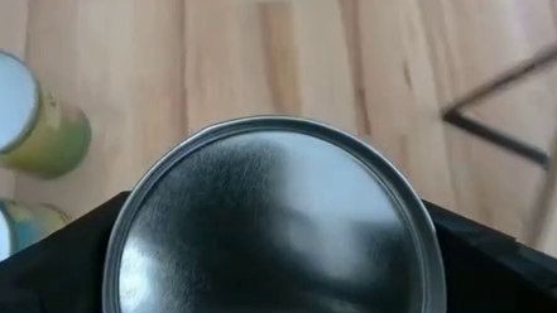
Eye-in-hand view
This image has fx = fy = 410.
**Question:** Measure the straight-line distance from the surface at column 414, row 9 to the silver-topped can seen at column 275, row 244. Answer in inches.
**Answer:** approx 13.5 inches

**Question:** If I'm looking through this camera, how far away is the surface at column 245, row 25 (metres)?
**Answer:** Estimated at 0.348 metres.

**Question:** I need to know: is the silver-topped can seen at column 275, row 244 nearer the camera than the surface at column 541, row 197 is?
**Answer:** Yes.

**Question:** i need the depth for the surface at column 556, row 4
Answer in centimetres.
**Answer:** About 38.3 centimetres from the camera.

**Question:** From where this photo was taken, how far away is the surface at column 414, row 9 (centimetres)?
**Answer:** That's 36.8 centimetres.

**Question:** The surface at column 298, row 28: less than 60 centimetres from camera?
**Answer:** Yes.

